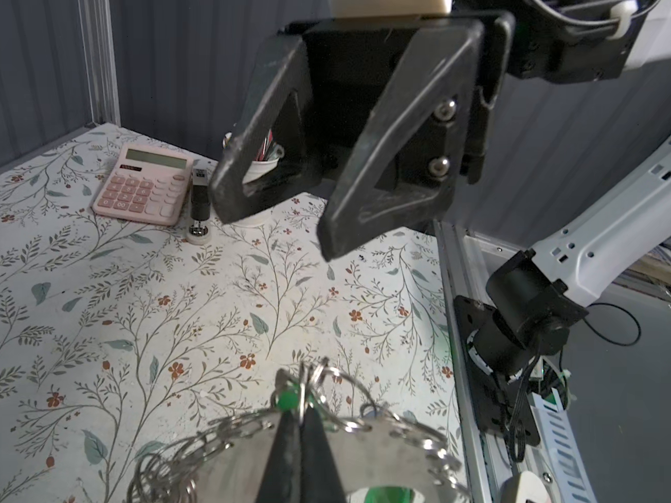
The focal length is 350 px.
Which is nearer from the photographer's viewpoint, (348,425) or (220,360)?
(348,425)

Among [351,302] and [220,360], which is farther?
[351,302]

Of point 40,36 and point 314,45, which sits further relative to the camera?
point 40,36

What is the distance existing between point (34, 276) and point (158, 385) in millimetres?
205

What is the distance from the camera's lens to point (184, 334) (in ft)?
1.268

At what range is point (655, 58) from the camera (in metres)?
0.236

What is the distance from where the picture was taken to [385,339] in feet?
1.559

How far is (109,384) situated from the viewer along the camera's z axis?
0.323 m

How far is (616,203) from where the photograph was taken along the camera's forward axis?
372 mm

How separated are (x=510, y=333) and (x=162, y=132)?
0.719 metres

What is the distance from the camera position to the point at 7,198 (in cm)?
44.2

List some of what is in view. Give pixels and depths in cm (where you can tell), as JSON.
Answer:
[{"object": "black stapler", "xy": [199, 200]}, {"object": "pink calculator", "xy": [146, 190], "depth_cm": 51.2}]

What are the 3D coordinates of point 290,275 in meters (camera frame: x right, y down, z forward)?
(-0.068, 0.031, 0.506)

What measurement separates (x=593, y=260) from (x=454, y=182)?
305 mm

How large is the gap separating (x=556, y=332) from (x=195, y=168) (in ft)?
1.794

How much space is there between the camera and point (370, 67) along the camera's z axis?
0.141 m

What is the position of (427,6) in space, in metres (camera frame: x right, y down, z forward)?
(0.035, -0.090, 0.135)

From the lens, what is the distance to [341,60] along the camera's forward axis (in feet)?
0.474
